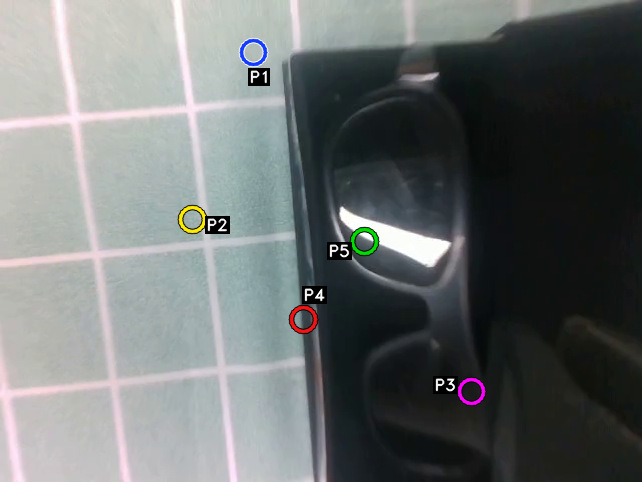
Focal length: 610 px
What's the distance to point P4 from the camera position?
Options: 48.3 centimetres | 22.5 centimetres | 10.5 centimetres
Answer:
22.5 centimetres
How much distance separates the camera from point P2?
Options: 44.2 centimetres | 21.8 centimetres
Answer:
21.8 centimetres
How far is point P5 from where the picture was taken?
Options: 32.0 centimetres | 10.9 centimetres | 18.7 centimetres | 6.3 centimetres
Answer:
18.7 centimetres
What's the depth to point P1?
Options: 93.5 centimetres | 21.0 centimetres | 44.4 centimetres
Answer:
21.0 centimetres
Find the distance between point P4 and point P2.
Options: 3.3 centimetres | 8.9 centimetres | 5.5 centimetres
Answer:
5.5 centimetres
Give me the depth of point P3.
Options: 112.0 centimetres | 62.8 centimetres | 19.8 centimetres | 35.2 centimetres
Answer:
19.8 centimetres
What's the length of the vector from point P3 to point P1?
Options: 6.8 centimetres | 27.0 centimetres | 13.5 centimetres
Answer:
13.5 centimetres
